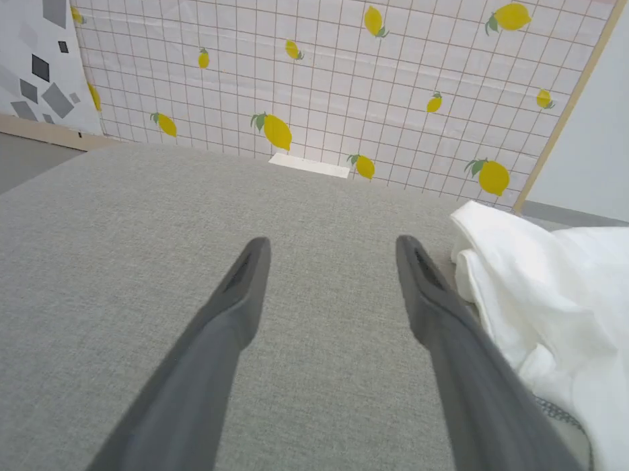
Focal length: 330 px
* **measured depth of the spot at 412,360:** 7.9 inches.
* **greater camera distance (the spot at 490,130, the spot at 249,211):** The spot at 490,130.
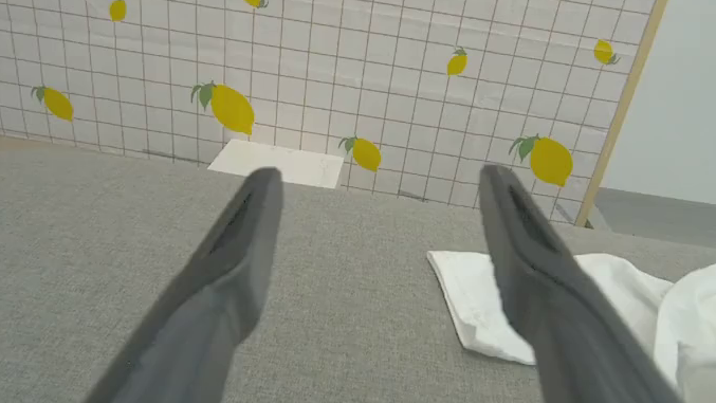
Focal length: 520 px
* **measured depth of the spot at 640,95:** 41.1 inches.
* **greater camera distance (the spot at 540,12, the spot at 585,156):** The spot at 585,156.
